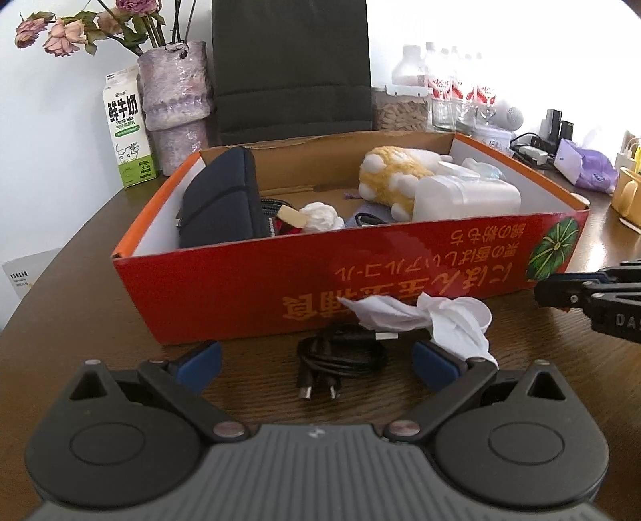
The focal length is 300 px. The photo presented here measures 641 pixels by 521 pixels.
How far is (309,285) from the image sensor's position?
15.6 centimetres

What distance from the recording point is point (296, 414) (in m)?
0.139

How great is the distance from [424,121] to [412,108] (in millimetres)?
35

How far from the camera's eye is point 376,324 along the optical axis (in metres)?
0.151

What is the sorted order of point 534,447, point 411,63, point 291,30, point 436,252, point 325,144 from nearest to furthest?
point 534,447
point 436,252
point 325,144
point 291,30
point 411,63

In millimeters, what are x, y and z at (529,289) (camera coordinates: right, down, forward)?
(171, 17, 197)

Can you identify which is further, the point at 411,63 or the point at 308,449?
the point at 411,63

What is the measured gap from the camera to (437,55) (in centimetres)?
45.4

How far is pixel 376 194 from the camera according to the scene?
28.8 centimetres

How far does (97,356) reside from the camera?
0.168m

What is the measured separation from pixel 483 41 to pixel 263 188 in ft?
2.020

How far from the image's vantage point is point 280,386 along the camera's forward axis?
0.503 ft

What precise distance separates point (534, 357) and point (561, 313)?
6.1 cm

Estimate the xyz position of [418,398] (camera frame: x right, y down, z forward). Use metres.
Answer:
(0.053, 0.068, 0.140)

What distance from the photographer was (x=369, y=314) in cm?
15.0

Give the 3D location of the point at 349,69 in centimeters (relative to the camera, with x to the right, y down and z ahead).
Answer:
(5.2, -32.1, 40.5)

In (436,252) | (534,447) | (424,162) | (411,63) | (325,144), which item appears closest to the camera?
(534,447)

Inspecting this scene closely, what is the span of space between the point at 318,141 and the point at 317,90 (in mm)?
174

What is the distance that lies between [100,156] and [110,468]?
0.742 meters

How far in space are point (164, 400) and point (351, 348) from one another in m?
0.105

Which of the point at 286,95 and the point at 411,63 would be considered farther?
the point at 411,63

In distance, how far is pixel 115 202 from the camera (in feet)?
1.397
